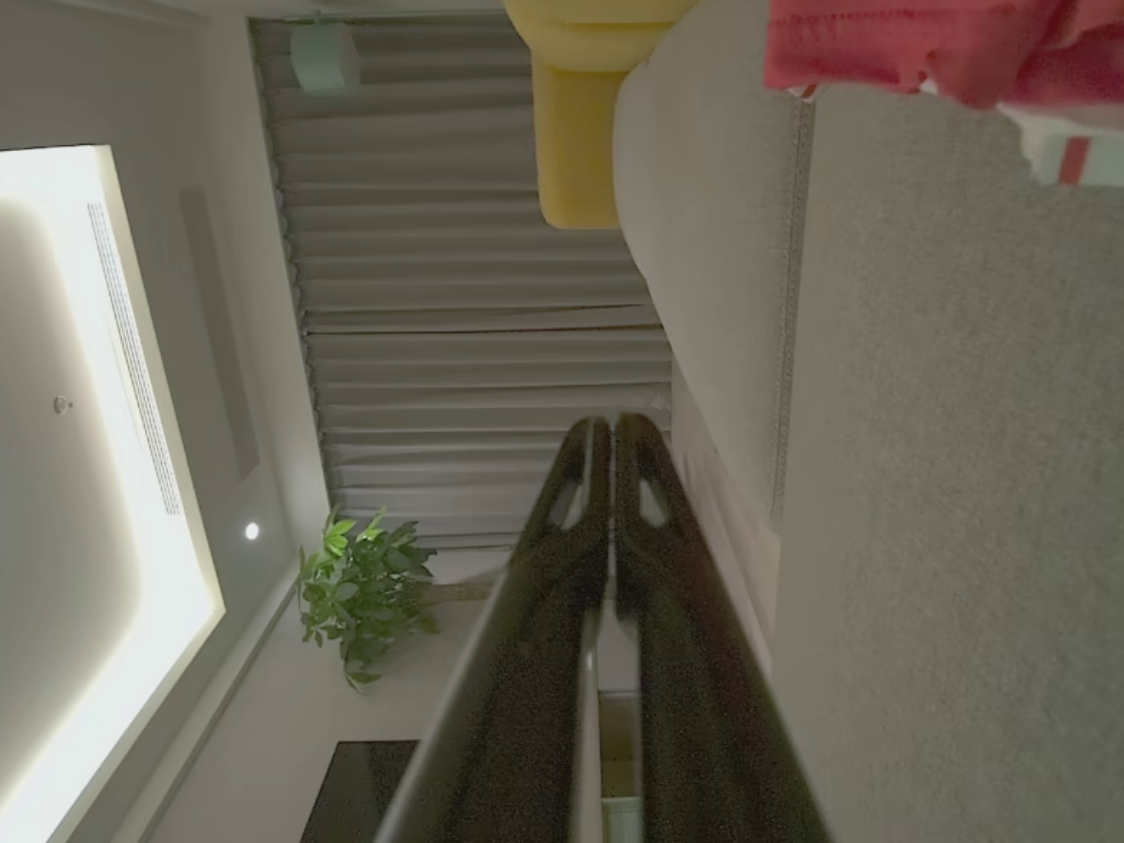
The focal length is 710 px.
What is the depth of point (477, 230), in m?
3.722
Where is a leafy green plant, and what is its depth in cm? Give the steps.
Location: (365, 575)
Opposite edges: (305, 639), (419, 547)
Size in the image = √((419 - 305)² + (639 - 547)²) = 146 px
Real size ≈ 73.9 cm
Distance = focal length · real size / size in the image = 710 · 73.9 / 146 = 359.4 cm
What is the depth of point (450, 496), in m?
4.219
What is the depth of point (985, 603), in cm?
20.2
